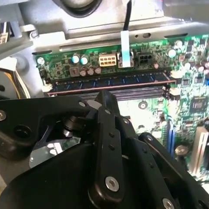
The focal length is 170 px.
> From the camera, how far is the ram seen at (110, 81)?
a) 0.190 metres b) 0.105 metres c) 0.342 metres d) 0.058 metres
a
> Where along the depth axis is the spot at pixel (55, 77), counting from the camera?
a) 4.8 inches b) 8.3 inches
b
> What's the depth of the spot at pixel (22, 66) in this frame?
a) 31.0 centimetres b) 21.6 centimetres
b
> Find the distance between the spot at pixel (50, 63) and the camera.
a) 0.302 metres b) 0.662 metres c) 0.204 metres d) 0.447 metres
c
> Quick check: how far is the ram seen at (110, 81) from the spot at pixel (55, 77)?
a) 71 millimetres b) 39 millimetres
a
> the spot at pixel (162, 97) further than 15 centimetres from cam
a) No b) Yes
b
